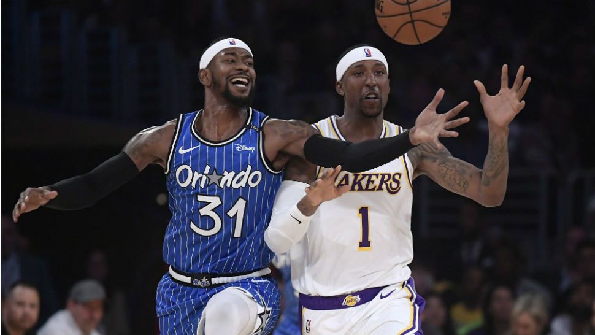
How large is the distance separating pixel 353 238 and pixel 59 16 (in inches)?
545

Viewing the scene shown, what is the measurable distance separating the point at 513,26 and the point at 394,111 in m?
4.77

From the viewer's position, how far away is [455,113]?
9.74 meters

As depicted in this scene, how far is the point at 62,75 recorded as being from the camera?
23.4 m

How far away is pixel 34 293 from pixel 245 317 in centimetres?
634

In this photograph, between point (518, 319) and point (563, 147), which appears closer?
point (518, 319)

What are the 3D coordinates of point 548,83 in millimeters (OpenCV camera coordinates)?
(3313, -1104, 24156)

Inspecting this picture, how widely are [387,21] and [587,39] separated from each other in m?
13.3

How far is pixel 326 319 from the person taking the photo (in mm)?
10922

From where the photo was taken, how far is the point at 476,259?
1941 centimetres

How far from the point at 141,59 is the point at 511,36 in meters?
5.34

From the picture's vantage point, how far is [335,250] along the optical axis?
10.9m

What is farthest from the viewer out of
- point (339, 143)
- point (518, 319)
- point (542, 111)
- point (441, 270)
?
point (542, 111)

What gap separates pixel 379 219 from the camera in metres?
10.8

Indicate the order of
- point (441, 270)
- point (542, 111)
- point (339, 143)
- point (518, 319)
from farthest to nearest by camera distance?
point (542, 111)
point (441, 270)
point (518, 319)
point (339, 143)

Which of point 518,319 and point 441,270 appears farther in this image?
point 441,270

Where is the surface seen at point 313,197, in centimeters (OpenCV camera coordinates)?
(9, 17, 1006)

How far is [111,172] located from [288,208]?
124 centimetres

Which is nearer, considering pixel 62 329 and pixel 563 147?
pixel 62 329

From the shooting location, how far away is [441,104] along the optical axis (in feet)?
77.5

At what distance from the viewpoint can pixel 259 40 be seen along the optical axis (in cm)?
2677

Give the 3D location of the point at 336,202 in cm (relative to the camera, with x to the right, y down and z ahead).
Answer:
(23, 21, 1100)

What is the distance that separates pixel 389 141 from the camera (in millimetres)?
9922
